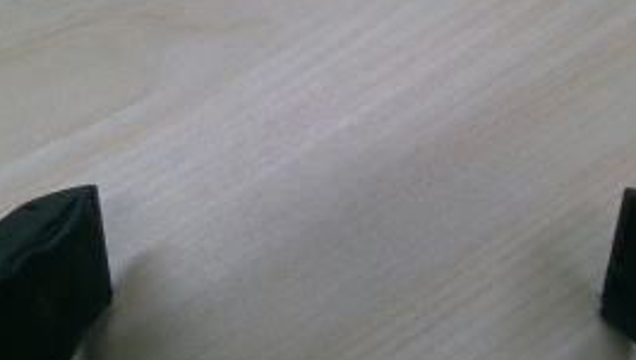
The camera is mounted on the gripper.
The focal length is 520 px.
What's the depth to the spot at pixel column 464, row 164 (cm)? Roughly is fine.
~11 cm.
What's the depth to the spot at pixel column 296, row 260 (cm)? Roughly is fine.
~10 cm.
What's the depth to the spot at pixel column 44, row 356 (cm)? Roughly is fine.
~7 cm.
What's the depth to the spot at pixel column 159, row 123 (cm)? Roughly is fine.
~12 cm.
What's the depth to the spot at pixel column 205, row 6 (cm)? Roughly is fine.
~13 cm.
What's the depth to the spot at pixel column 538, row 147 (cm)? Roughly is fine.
~11 cm.
